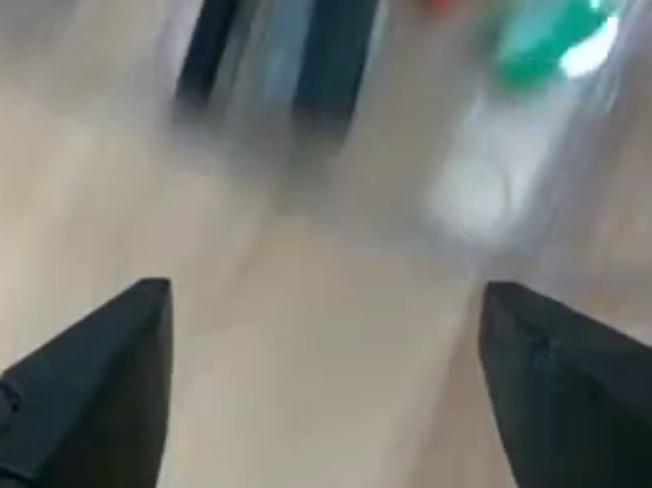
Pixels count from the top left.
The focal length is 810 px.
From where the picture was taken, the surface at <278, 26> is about 276 mm away.
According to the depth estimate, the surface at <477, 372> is 273 mm from the camera.
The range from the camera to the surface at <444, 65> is 287 mm.
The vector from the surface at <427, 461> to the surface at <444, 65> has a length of 136 mm.
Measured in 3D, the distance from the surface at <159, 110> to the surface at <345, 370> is 116 mm.
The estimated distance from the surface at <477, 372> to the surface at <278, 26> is 135 mm.
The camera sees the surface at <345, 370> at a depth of 275 mm.
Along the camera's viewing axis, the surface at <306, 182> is 288 mm out.
